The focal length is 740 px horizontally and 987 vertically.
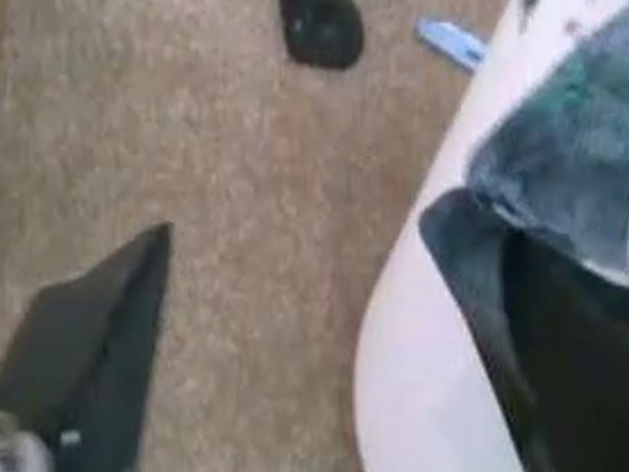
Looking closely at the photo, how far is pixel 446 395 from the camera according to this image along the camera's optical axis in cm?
31.1

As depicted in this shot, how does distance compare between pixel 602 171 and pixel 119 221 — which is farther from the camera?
pixel 119 221

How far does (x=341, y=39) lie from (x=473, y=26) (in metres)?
0.11

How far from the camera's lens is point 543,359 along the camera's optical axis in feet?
0.39

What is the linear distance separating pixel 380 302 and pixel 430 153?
139mm

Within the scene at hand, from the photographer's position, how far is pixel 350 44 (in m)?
0.52

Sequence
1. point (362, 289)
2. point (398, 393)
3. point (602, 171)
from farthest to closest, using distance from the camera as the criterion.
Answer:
point (362, 289) > point (398, 393) > point (602, 171)

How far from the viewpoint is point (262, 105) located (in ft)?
1.56

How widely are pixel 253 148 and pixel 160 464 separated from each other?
0.16 m

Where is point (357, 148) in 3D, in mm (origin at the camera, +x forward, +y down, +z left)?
(485, -42, -28)

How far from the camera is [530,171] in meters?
0.13

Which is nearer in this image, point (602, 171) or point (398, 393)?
point (602, 171)

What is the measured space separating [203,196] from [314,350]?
9.5 centimetres

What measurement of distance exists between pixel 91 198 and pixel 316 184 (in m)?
0.14

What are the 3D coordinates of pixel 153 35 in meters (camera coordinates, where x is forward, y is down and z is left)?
(0.469, -0.095, 0.103)

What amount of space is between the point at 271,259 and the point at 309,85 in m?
0.11

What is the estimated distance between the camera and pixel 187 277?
411 mm

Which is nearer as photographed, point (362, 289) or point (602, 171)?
point (602, 171)

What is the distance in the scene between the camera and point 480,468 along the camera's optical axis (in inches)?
11.80

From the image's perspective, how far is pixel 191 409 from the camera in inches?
15.01

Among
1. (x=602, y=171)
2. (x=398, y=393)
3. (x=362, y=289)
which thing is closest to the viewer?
(x=602, y=171)

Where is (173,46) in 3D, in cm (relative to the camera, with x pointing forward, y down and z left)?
(47.1, -9.0, 9.0)

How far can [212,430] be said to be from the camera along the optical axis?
380 mm
